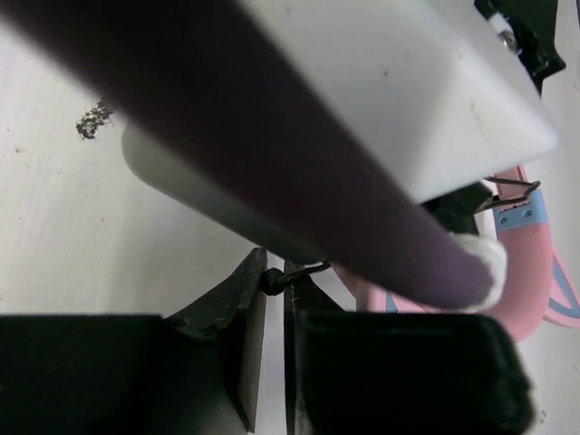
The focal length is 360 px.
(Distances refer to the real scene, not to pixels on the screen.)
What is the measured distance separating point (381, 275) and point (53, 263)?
17.8 centimetres

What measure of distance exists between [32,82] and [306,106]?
21.2 cm

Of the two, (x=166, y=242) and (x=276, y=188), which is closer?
(x=276, y=188)

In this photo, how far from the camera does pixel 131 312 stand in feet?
0.598

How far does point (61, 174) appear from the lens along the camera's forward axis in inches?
7.35

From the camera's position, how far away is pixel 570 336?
0.260 metres

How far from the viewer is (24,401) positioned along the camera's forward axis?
0.098ft

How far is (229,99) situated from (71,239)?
0.173 m

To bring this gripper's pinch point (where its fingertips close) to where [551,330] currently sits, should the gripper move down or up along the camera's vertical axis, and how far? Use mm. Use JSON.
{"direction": "down", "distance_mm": 63}

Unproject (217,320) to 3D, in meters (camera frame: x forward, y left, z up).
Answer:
(0.077, 0.016, -0.022)

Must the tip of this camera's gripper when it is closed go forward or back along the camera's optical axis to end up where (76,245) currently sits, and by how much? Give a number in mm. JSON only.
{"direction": "forward", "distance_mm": 32}

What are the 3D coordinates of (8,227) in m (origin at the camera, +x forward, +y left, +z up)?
(0.175, 0.140, -0.003)

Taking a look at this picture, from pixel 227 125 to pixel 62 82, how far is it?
20.1cm

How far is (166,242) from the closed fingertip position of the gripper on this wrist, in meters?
0.076

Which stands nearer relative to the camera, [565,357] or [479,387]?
[479,387]

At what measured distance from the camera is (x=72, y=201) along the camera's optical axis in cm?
18.5

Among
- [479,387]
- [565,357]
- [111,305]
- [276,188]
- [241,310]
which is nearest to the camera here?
[479,387]

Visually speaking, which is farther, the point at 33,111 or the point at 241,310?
the point at 33,111

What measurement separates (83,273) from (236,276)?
112 millimetres

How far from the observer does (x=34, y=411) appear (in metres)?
0.029

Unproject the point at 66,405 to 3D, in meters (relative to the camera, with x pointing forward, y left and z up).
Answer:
(0.030, 0.019, -0.016)

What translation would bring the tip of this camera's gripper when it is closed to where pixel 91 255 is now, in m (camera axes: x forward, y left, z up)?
(0.033, 0.097, -0.001)

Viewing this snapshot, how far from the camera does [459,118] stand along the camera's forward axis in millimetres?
49

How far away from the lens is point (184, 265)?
194 mm

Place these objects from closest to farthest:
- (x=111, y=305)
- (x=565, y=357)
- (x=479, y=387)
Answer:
(x=479, y=387)
(x=111, y=305)
(x=565, y=357)

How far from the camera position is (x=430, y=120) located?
4.9 cm

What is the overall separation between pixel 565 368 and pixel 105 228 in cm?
31.8
